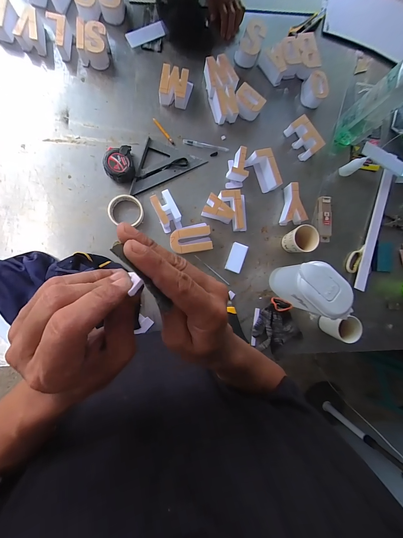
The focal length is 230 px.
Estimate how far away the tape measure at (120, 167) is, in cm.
62.1
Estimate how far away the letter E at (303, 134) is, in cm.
69.3
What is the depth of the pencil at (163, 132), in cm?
65.7
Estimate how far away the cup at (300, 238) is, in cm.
66.0
